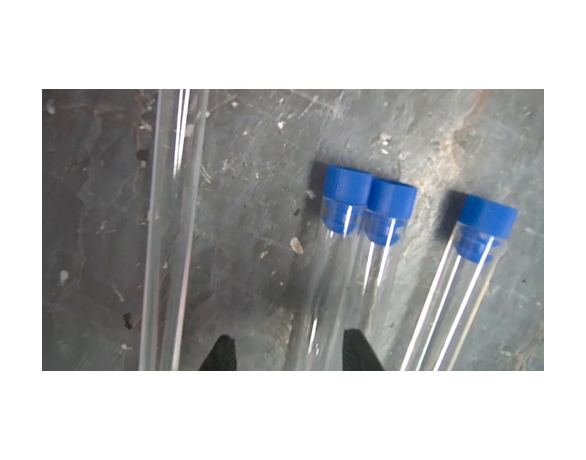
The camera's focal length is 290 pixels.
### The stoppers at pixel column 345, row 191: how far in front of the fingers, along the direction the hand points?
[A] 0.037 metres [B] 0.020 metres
[B] 0.020 metres

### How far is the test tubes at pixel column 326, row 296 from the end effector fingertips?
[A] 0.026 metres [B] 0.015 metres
[A] 0.026 metres

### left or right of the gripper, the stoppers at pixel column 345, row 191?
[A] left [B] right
[B] right

